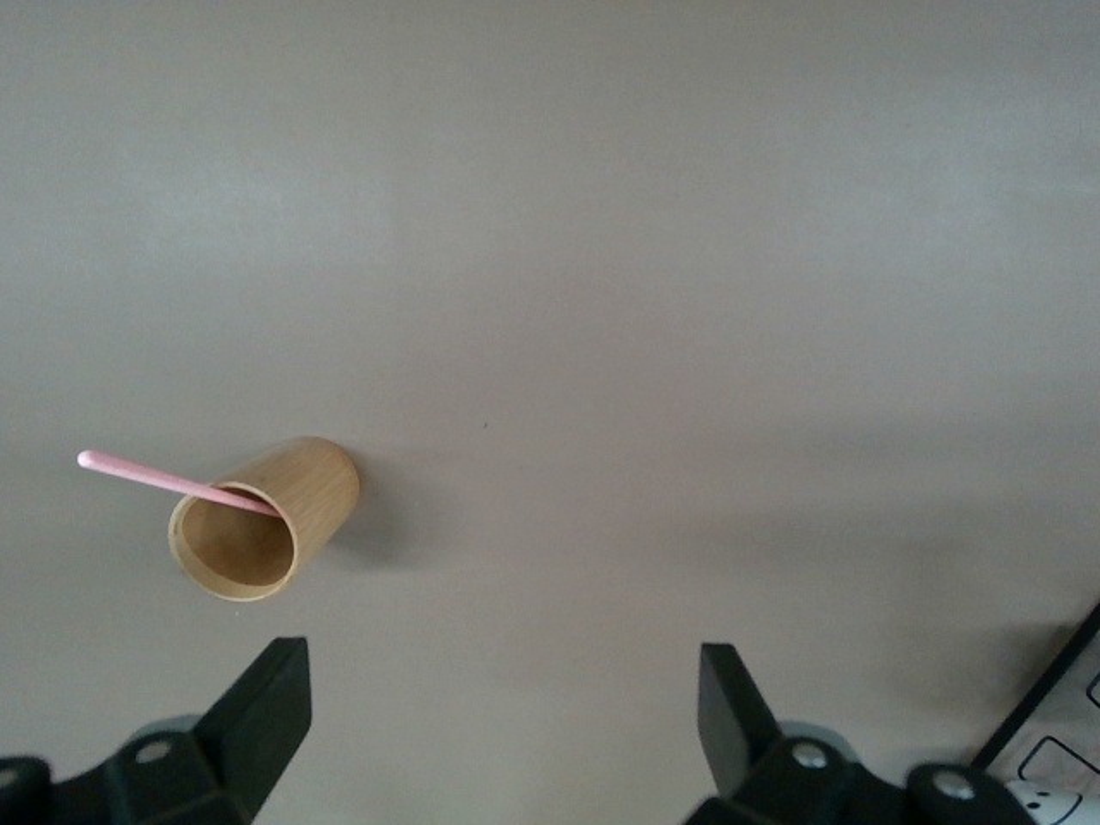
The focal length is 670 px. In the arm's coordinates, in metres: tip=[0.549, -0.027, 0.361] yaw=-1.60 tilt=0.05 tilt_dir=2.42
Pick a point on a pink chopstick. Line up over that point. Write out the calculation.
Pink chopstick: pixel (90, 459)
Where the gripper would land: (549, 421)
Offset right in the image ≈ -0.217 m
Offset up in the image ≈ 0.018 m (measured in the arm's xy plane; from this camera angle, the point appears below the landing spot)
Image right, in the arm's axes = (cos(yaw), sin(yaw)) = (cos(-1.60), sin(-1.60)) = (-0.029, -1.000)
Image up, in the arm's axes = (-sin(yaw), cos(yaw)) = (1.000, -0.029)
Move = offset right · image right + offset up · image up = -0.217 · (-0.029, -1.000) + 0.018 · (1.000, -0.029) = (0.024, 0.216) m
Target = tip + move = (0.549, -0.027) + (0.024, 0.216) = (0.573, 0.189) m
Distance to move = √(0.024² + 0.216²) = 0.217 m
Lined up to begin with (within 0.02 m)? 0.217 ≥ 0.02, so no
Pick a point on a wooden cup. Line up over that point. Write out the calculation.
Wooden cup: pixel (243, 554)
Where the gripper would land: (549, 421)
Offset right in the image ≈ -0.211 m
Offset up in the image ≈ -0.077 m
Image right, in the arm's axes = (cos(yaw), sin(yaw)) = (cos(-1.60), sin(-1.60)) = (-0.029, -1.000)
Image up, in the arm's axes = (-sin(yaw), cos(yaw)) = (1.000, -0.029)
Move = offset right · image right + offset up · image up = -0.211 · (-0.029, -1.000) + (-0.077) · (1.000, -0.029) = (-0.071, 0.213) m
Target = tip + move = (0.549, -0.027) + (-0.071, 0.213) = (0.478, 0.186) m
Distance to move = √((-0.071)² + 0.213²) = 0.225 m
Lined up to begin with (within 0.02 m)? 0.225 ≥ 0.02, so no
